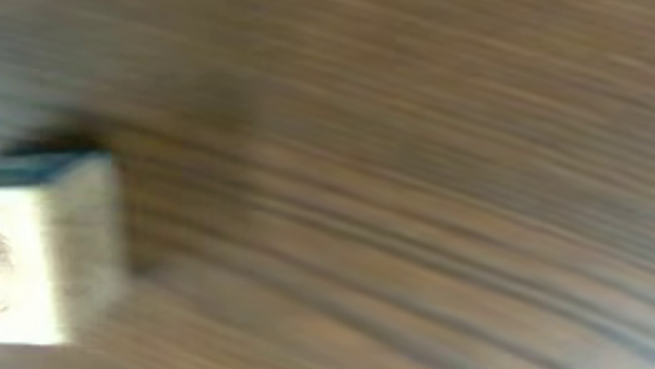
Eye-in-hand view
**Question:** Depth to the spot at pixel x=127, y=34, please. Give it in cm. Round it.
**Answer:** 14 cm.

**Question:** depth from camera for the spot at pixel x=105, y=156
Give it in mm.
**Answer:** The camera is 149 mm from the spot at pixel x=105, y=156.

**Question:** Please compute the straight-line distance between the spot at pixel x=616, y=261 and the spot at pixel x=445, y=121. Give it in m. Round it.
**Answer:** Close to 0.04 m.

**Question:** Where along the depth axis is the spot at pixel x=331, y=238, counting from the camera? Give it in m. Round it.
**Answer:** 0.15 m.

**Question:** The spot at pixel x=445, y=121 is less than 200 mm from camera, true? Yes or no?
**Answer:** yes

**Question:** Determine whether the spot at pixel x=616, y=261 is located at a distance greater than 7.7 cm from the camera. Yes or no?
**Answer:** yes

